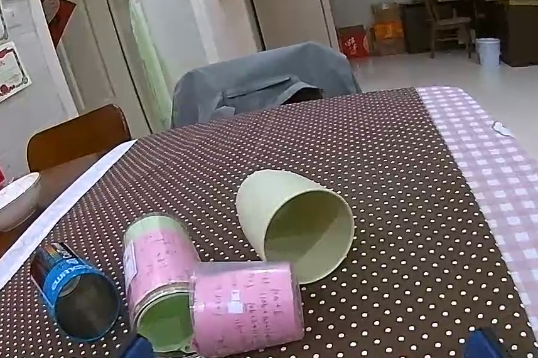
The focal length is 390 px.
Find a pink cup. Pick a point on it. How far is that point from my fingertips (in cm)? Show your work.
Where the fingertips would meet: at (311, 333), depth ≈ 12.9 cm
Pink cup: at (245, 306), depth ≈ 23.4 cm
Forward = object depth - fingertip depth = 23.4 - 12.9 = 10.5 cm
Right of the fingertips ≈ -4.0 cm
Down from the fingertips ≈ 1.3 cm
Distance = √(forward² + right² + down²) = √(10.5² + (-4.0)² + 1.3²) = 11.3 cm
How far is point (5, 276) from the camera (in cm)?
43.3
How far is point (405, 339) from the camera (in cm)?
24.4
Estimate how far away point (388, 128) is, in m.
0.536
